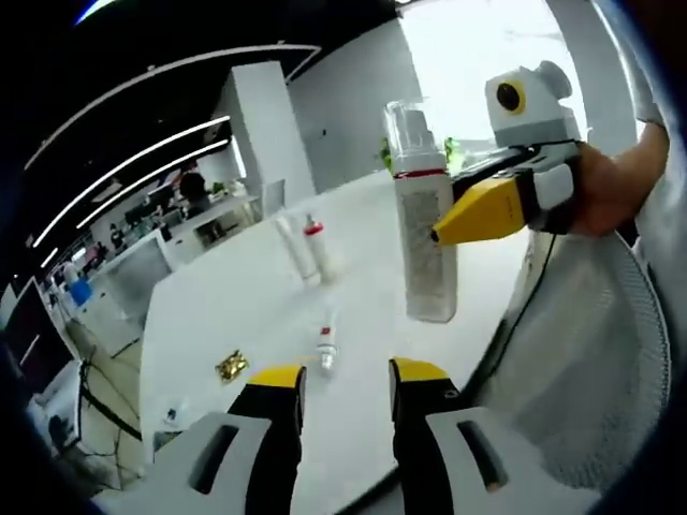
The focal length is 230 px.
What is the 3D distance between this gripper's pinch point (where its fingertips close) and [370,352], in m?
0.222

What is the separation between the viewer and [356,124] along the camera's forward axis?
2784mm

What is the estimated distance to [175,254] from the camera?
182.4cm

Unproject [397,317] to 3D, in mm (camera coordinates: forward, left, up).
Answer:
(371, -85, -101)

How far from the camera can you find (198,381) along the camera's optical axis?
31.8 cm

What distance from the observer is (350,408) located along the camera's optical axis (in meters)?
0.247

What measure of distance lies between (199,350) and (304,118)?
3.986 m

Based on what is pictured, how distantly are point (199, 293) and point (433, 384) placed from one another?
76.6cm

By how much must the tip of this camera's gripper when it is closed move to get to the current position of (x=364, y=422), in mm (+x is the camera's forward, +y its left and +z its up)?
(101, -23, -151)

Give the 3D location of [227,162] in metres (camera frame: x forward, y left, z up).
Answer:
(4.942, 3.114, 2.450)

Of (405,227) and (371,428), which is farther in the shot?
(371,428)

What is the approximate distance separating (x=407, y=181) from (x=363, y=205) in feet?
2.897

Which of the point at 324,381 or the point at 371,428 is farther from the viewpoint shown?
the point at 324,381

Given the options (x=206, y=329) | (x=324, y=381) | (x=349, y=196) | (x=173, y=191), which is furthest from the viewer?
(x=173, y=191)

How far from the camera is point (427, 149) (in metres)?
0.093

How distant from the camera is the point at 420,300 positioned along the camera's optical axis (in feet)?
0.377

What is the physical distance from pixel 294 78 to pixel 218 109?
1.663 metres

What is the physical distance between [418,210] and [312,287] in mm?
430

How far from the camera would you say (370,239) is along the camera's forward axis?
653 millimetres

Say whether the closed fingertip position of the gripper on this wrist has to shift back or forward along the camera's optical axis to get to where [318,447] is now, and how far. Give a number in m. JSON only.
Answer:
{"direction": "forward", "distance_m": 0.079}

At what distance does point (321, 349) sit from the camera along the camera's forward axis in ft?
1.032

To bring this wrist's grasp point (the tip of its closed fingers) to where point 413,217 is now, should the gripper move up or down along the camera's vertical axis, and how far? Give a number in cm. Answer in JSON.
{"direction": "up", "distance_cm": 7.0}

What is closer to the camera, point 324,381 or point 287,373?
point 287,373

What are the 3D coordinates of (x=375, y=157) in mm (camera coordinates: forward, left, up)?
(2872, -375, 1358)

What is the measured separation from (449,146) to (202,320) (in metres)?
1.216

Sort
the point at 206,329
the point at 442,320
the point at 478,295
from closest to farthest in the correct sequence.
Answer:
the point at 442,320 → the point at 478,295 → the point at 206,329

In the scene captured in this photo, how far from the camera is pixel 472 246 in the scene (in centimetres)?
49.0
